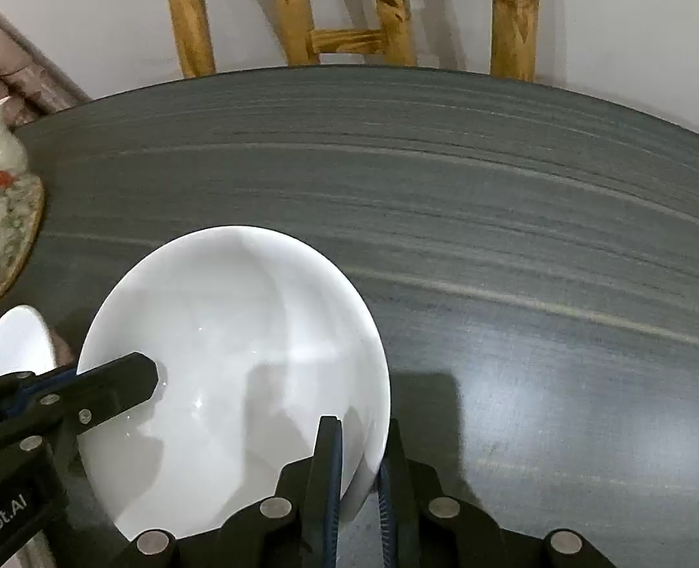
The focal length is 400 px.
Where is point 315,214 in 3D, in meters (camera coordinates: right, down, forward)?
(-0.018, -0.038, 0.216)

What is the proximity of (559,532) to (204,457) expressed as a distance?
0.421ft

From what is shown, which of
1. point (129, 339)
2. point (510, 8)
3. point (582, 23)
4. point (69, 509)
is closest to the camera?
point (129, 339)

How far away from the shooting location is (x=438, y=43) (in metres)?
0.422

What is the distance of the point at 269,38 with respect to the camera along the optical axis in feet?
1.588

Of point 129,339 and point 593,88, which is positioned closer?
point 129,339

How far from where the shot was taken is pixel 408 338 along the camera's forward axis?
0.184m

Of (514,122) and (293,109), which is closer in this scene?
(514,122)

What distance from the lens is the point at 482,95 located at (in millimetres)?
224

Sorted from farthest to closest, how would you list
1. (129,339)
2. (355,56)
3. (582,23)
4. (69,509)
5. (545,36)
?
(355,56) → (545,36) → (582,23) → (69,509) → (129,339)

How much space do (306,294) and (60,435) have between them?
0.091 m

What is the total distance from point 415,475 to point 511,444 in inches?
3.68

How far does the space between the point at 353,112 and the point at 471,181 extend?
0.289 ft

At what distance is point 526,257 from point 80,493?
0.980 feet

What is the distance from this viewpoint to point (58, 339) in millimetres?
191

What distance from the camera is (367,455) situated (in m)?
0.098

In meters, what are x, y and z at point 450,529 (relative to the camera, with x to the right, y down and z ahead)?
(0.020, 0.048, 0.066)

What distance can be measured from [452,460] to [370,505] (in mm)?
42

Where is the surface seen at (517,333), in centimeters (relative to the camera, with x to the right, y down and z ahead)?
(7.8, 2.2, 17.4)

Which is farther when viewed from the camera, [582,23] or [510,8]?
[582,23]

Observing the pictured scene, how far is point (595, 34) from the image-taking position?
0.995 feet

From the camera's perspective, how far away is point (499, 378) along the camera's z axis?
0.554 ft

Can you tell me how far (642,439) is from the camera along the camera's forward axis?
0.469ft
